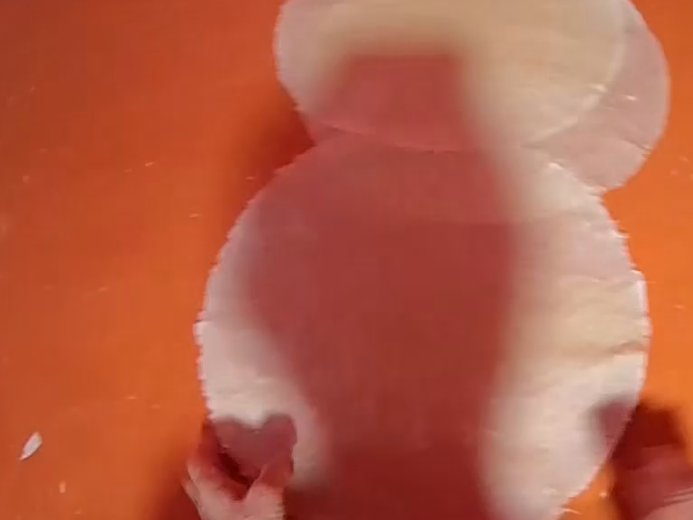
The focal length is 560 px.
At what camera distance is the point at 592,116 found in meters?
0.479

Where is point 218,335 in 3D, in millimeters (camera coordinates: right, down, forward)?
(-112, 61, 468)

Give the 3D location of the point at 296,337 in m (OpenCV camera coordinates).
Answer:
(-0.042, 0.062, 0.453)

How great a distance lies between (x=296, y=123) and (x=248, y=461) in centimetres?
31.0

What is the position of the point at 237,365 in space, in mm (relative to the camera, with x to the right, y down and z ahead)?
(-94, 85, 455)

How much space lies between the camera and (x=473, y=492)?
379mm

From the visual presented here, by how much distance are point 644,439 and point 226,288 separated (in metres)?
0.371

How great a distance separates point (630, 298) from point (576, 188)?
0.110m

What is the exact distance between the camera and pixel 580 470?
1.204 feet

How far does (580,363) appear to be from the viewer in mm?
398

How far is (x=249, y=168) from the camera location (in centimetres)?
52.4

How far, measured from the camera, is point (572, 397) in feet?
1.274

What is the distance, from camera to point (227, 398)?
1.471ft

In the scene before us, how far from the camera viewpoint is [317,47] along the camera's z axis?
56.4 cm

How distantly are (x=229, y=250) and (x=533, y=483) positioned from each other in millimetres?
324

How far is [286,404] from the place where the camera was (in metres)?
0.434
